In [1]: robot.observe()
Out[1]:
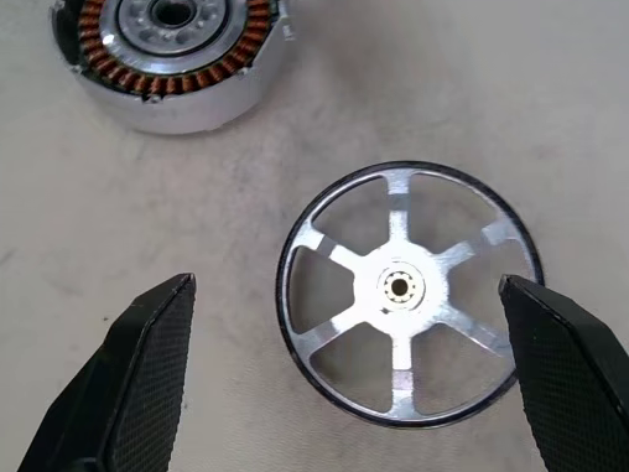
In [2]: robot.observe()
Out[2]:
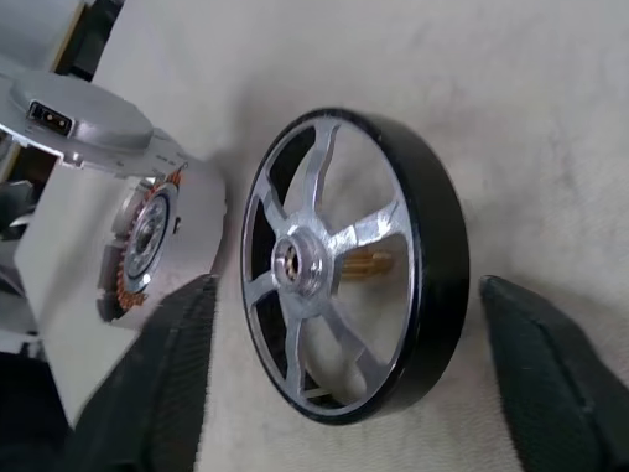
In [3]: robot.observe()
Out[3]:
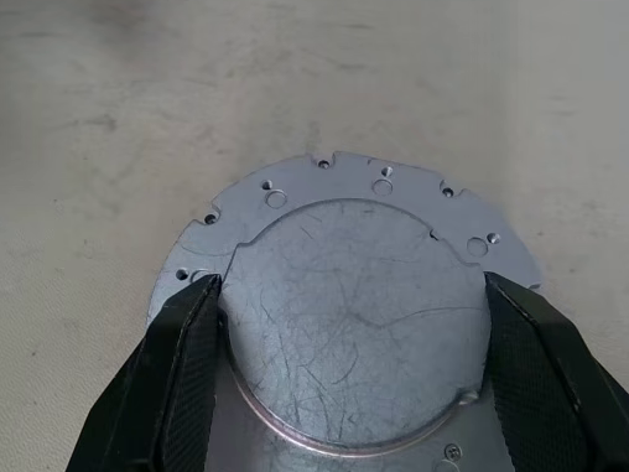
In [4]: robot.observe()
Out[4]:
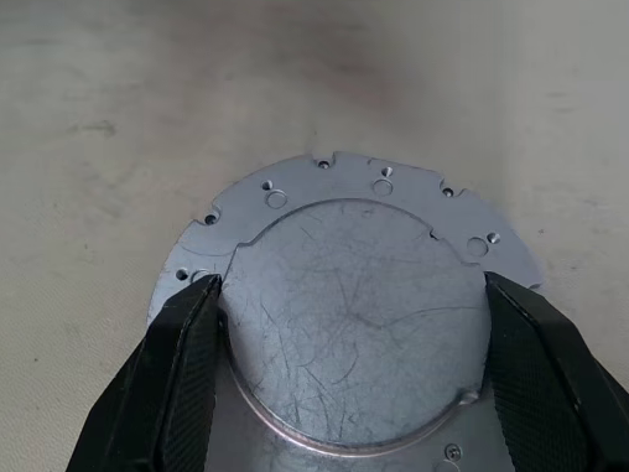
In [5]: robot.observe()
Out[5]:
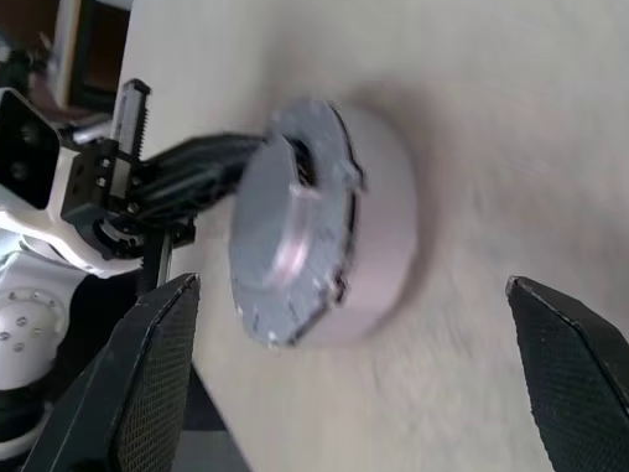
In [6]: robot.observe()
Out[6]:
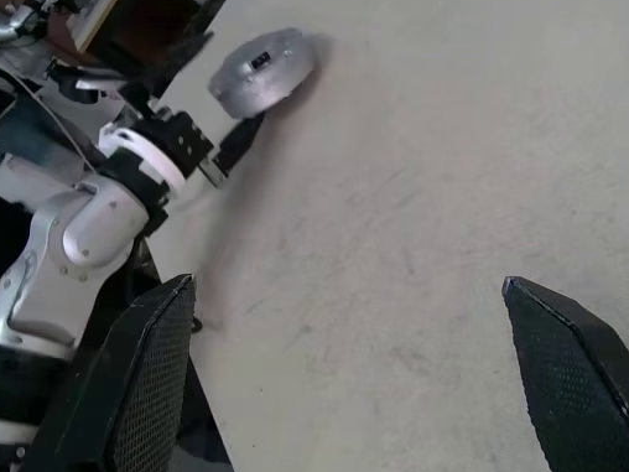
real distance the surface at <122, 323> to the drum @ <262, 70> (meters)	0.337
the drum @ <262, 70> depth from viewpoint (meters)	0.384
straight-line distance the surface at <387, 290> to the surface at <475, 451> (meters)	0.089
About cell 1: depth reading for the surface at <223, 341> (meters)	0.168
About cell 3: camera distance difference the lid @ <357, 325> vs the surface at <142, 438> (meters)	0.033
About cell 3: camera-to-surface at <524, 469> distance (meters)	0.086
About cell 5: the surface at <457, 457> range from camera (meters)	0.155
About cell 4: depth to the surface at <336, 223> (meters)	0.106
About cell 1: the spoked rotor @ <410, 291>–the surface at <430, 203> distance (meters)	0.038
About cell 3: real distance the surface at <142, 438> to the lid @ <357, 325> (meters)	0.046
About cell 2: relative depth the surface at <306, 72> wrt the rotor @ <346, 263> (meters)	0.098
